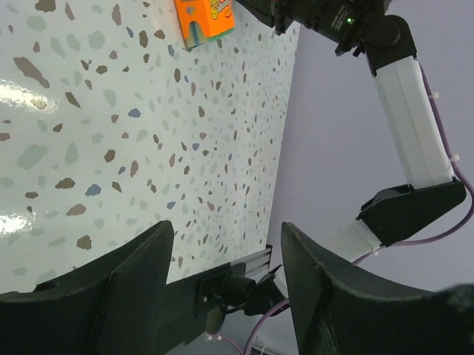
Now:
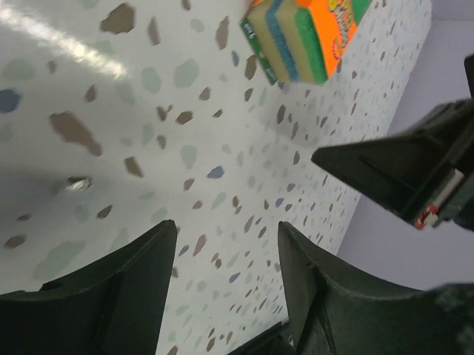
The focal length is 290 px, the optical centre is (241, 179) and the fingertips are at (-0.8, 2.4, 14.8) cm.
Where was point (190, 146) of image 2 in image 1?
[110, 90]
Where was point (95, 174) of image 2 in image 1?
[47, 100]
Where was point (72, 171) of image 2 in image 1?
[32, 96]
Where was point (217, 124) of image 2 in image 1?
[127, 77]
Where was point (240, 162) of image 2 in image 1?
[152, 108]
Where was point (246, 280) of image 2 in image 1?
[183, 211]
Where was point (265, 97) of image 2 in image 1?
[160, 61]
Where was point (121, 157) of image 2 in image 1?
[63, 92]
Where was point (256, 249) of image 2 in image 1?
[185, 184]
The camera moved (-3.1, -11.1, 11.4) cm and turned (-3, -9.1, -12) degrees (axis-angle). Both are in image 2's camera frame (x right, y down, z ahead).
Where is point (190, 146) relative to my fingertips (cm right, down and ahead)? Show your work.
Same point in image 1: (110, 90)
Lens distortion: small
With the camera's turn undone = (110, 90) rotated by (3, 9.1, 12) degrees = (182, 58)
Disparity in y = 58 − 146 = -88 px
Pixels from centre = 58 − 179 = -121 px
Depth = (focal length × move down − pixels from centre × move ahead) ÷ disparity = (290 × (-11.1) − (-121) × 11.4) ÷ (-88) = (-3219 − (-1379.4)) ÷ (-88) = -1839.6 ÷ (-88) = 20.9 cm
Right of the camera = (x − centre x) × depth ÷ focal length = (190 − 241) × 20.9 ÷ 290 = -3.7 cm
Down from the camera = (y − centre y) × depth ÷ focal length = (146 − 179) × 20.9 ÷ 290 = -2.4 cm
From the fingertips = (right, down, depth) − fingertips = (-3.7, -2.4, 20.9) − (-0.8, 2.4, 14.8) = (-2.9, -4.8, 6.1) cm
Between the fingers? no
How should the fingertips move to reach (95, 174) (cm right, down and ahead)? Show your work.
Same point in image 1: (47, 100)
Lens distortion: small
With the camera's turn undone = (47, 100) rotated by (3, 9.1, 12) degrees = (125, 59)
Disparity in y = 59 − 174 = -115 px
Pixels from centre = 59 − 179 = -120 px
Depth = (focal length × move down − pixels from centre × move ahead) ÷ disparity = (290 × (-11.1) − (-120) × 11.4) ÷ (-115) = (-3219 − (-1368)) ÷ (-115) = -1851 ÷ (-115) = 16.1 cm
Right of the camera = (x − centre x) × depth ÷ focal length = (95 − 241) × 16.1 ÷ 290 = -8.1 cm
Down from the camera = (y − centre y) × depth ÷ focal length = (174 − 179) × 16.1 ÷ 290 = -0.3 cm
From the fingertips = (right, down, depth) − fingertips = (-8.1, -0.3, 16.1) − (-0.8, 2.4, 14.8) = (-7.3, -2.7, 1.3) cm
Between the fingers? no
